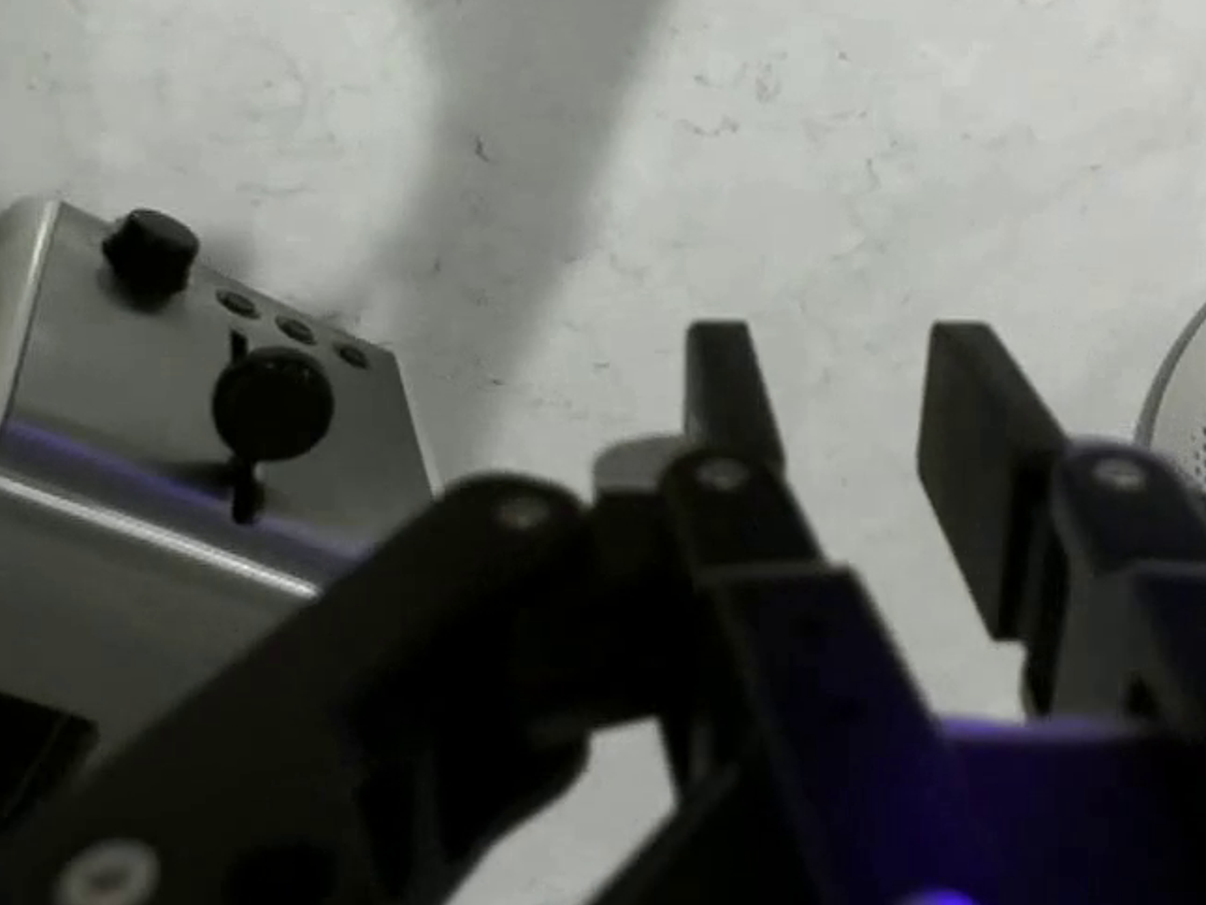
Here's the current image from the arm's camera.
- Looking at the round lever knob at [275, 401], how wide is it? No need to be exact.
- about 3 centimeters
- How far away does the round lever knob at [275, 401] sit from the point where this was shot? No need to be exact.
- about 36 centimeters
